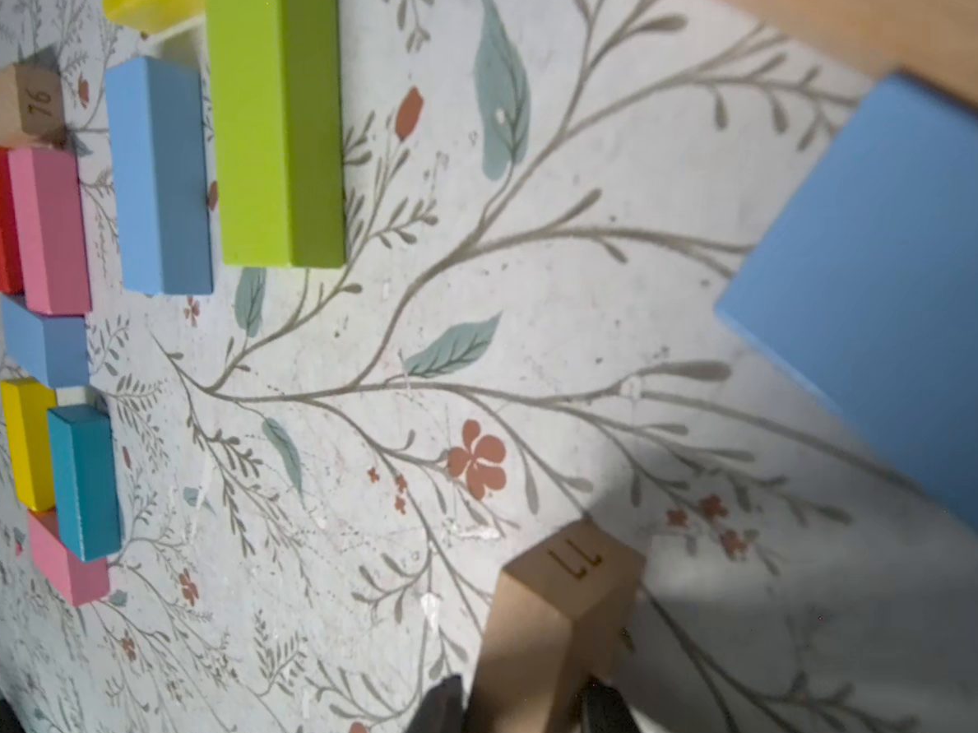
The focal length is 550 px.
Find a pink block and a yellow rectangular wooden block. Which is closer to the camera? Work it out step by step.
Pink block: pixel (46, 192), depth: about 21.7 cm
Yellow rectangular wooden block: pixel (30, 401), depth: about 27.2 cm
Comparison: 21.7 < 27.2
Closer to the camera: pink block
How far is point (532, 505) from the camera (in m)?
0.109
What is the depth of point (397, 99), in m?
0.116
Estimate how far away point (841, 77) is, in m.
0.071
